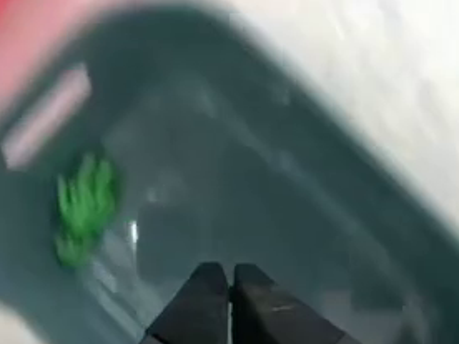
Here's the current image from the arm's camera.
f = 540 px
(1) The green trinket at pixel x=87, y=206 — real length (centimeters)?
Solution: 3.9 cm
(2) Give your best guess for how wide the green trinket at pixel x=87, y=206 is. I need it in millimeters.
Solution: 20 mm
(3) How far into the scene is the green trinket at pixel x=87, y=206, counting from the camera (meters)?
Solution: 0.183 m
